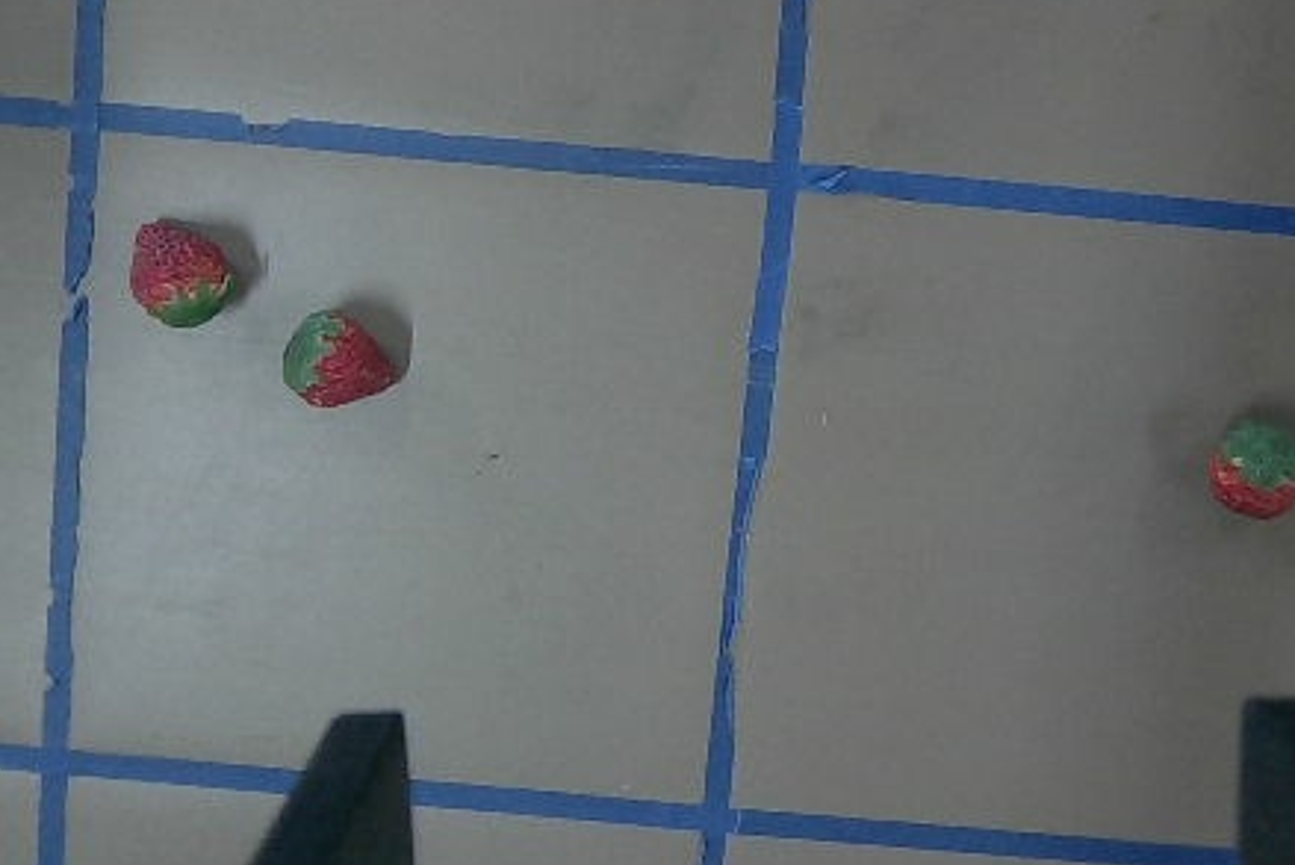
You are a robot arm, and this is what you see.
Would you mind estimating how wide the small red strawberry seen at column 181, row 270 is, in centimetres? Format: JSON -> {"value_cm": 3.3}
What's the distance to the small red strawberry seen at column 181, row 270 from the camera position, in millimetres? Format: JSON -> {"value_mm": 459}
